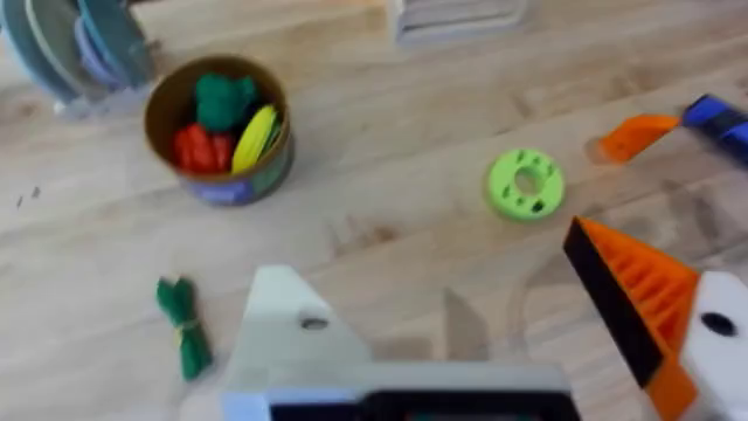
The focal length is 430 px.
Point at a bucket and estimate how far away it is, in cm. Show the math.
Pixel: (240, 188)
Endpoints: (207, 58), (229, 204)
Apparent span = sqrt((229 - 207)^2 + (204 - 58)^2) = 148 px
Actual span: about 15.4 cm
Depth = focal length * actual span / apparent span = 430 * 15.4 / 148 = 44.7 cm
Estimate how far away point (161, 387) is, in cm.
42.6
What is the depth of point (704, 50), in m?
0.608
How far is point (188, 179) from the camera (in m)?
0.411
